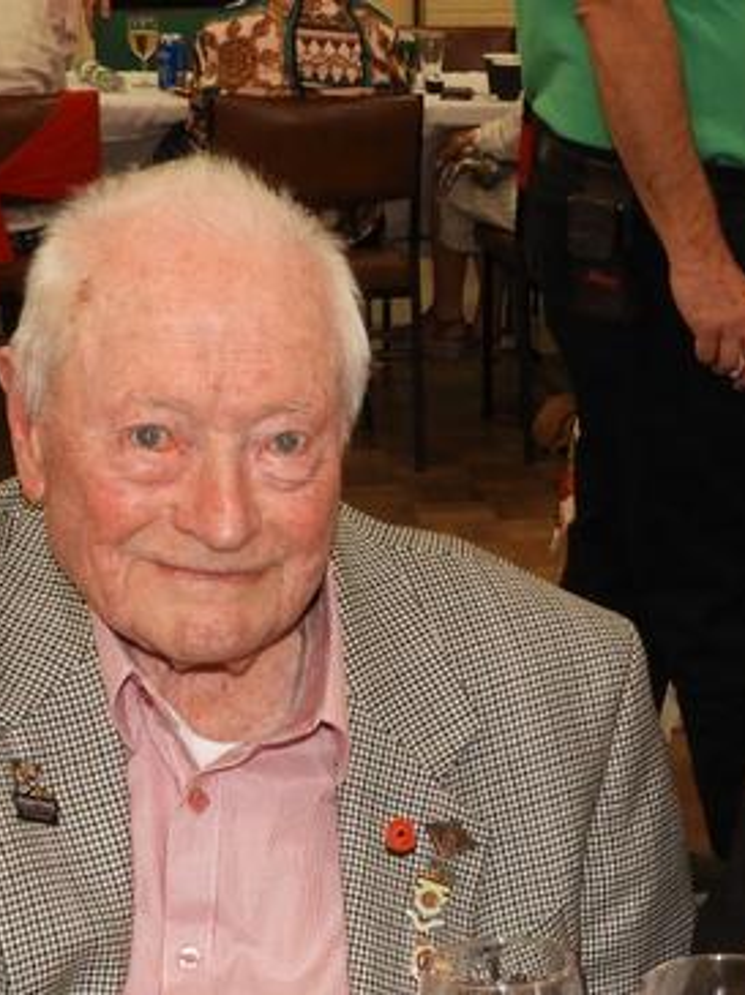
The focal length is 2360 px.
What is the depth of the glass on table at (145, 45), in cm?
740.6
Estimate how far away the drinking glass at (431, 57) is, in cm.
757.0
